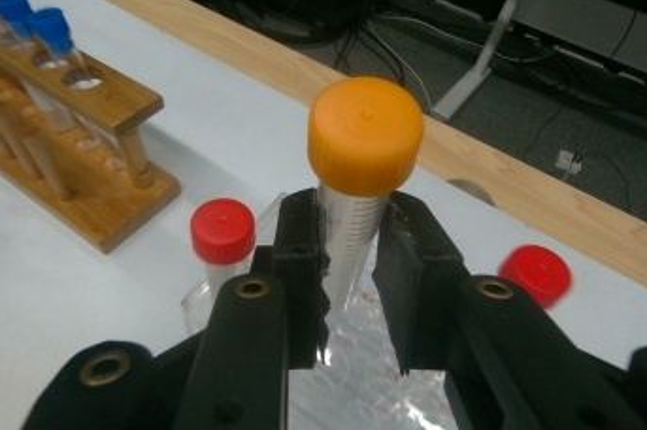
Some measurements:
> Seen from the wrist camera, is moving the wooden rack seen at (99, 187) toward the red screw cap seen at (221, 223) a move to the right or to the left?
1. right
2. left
1.
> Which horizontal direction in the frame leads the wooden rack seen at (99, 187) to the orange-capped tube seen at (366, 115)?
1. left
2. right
2.
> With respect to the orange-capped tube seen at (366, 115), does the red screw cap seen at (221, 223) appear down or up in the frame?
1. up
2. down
2.
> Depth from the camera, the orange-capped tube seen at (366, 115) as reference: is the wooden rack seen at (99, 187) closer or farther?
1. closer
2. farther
2.
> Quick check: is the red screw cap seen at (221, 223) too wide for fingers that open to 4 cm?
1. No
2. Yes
1.
